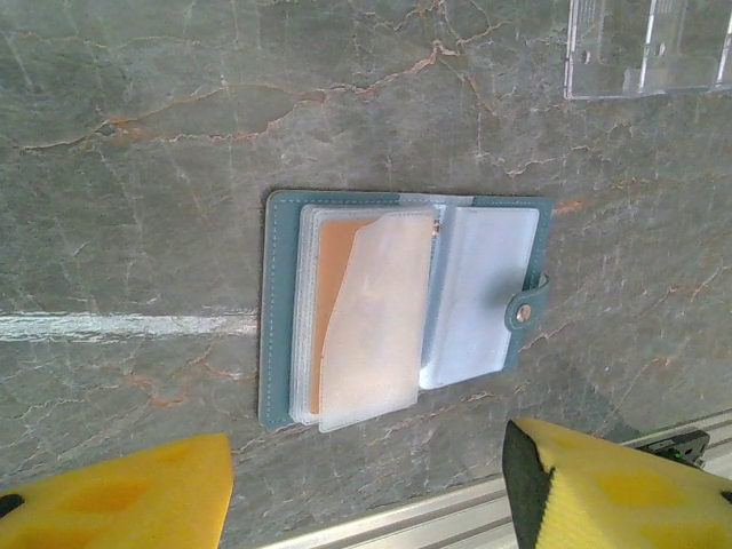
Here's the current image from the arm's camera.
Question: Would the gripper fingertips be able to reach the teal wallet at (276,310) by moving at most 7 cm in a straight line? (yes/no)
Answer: No.

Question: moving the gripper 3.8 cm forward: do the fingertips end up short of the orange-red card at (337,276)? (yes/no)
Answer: Yes.

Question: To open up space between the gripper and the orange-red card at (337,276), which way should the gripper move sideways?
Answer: right

